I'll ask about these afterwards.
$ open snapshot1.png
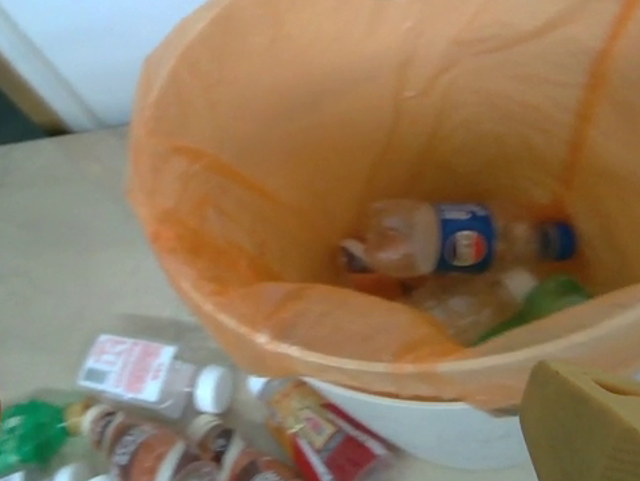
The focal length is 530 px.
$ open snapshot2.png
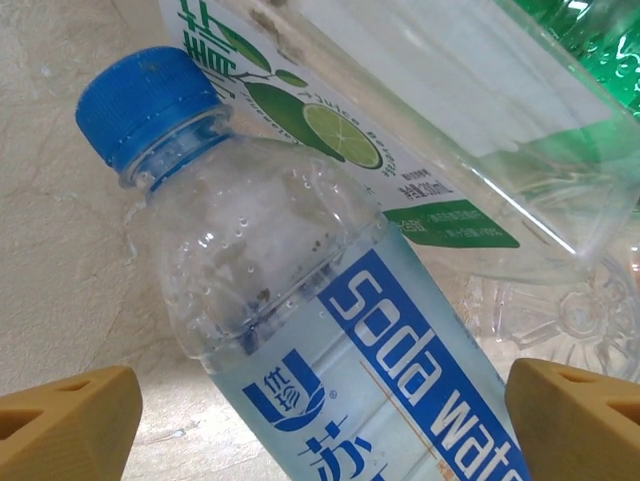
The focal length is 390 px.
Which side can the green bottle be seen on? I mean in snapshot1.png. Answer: Right
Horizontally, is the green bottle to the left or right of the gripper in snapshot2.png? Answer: Right
